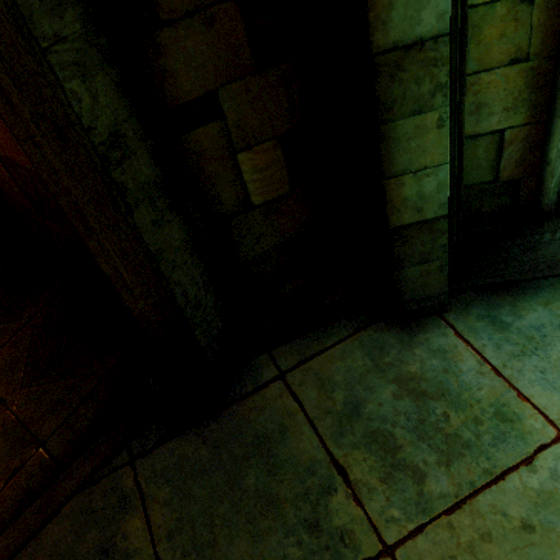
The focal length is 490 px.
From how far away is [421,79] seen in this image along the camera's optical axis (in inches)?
87.0

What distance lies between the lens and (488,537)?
2.78m

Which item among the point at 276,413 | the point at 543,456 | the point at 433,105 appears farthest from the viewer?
the point at 276,413

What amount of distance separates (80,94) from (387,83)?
4.49ft

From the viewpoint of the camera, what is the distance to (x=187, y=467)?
3.24 m

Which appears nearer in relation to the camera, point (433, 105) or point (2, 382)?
point (433, 105)

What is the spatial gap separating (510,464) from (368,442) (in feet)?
2.35

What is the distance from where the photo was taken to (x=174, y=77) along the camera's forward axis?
87.9 inches

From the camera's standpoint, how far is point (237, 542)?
2.95 m

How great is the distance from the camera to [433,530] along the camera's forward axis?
112 inches

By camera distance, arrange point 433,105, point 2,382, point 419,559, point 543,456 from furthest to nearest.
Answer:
point 2,382, point 543,456, point 419,559, point 433,105

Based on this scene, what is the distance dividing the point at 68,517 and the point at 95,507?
0.60 ft

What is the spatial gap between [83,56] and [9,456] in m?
3.01

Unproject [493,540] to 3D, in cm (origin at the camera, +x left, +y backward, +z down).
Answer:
(-99, -277, 121)

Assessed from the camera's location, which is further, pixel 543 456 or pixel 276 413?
pixel 276 413

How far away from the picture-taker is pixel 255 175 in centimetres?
283

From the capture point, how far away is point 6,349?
13.9 ft

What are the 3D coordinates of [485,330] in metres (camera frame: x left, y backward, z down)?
(-1.29, -3.46, 0.28)

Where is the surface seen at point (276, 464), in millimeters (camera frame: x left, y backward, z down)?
(50, -3166, 1053)

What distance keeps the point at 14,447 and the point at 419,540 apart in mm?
2740

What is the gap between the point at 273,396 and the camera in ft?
11.3

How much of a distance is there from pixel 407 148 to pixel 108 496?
2736 mm
